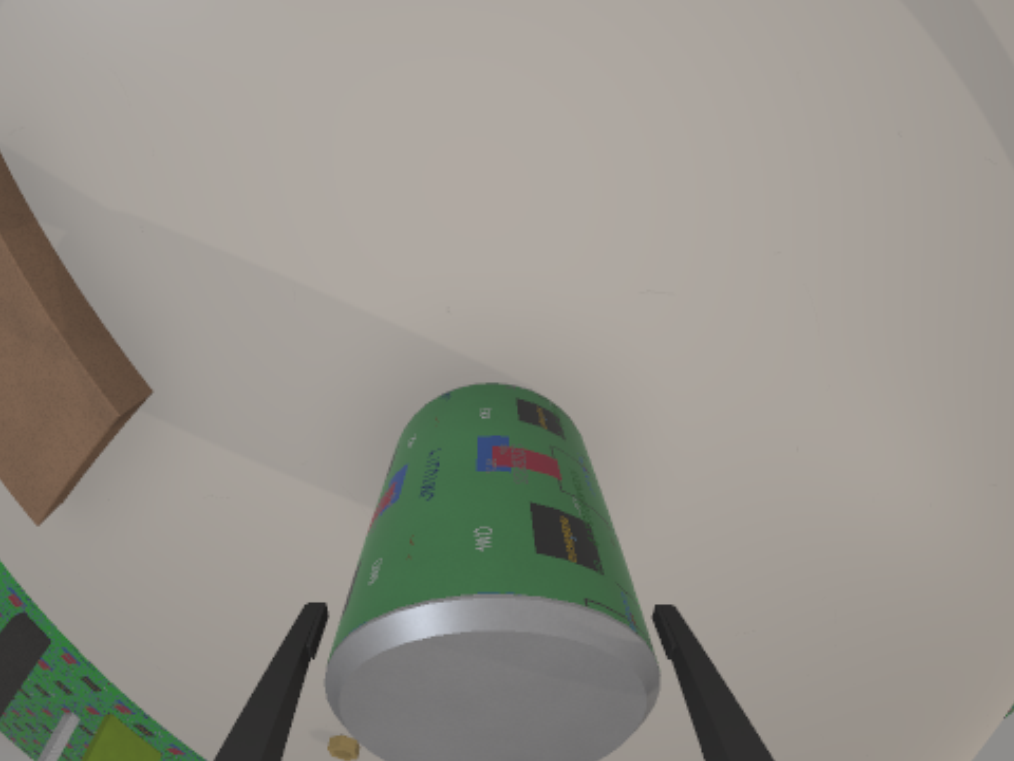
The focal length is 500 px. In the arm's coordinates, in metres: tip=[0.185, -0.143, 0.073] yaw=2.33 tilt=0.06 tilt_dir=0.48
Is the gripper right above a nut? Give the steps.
Nut: pixel (343, 747)
Where the gripper would land: (490, 458)
Error right in the image ≈ -0.090 m
Error up in the image ≈ -0.224 m
Image right, in the arm's axes = (cos(yaw), sin(yaw)) = (cos(2.33), sin(2.33)) = (-0.688, 0.725)
Image up, in the arm's axes = (-sin(yaw), cos(yaw)) = (-0.725, -0.688)
Move = error right × image right + error up × image up = -0.090 × (-0.688, 0.725) + (-0.224) × (-0.725, -0.688) = (0.224, 0.089) m
Goal = tip + move = (0.185, -0.143) + (0.224, 0.089) = (0.409, -0.054) m
Distance to move = √(0.224² + 0.089²) = 0.241 m
Lined up (within 0.02 m)? 0.241 ≥ 0.02, so no
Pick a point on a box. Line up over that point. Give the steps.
Box: pixel (13, 337)
Where the gripper would land: (490, 458)
Error right in the image ≈ -0.197 m
Error up in the image ≈ 0.058 m
Image right, in the arm's axes = (cos(yaw), sin(yaw)) = (cos(2.33), sin(2.33)) = (-0.688, 0.725)
Image up, in the arm's axes = (-sin(yaw), cos(yaw)) = (-0.725, -0.688)
Move = error right × image right + error up × image up = -0.197 × (-0.688, 0.725) + 0.058 × (-0.725, -0.688) = (0.093, -0.183) m
Goal = tip + move = (0.185, -0.143) + (0.093, -0.183) = (0.278, -0.326) m
Distance to move = √(0.093² + (-0.183)²) = 0.205 m
Lined up before moving (within 0.02 m)? 0.205 ≥ 0.02, so no
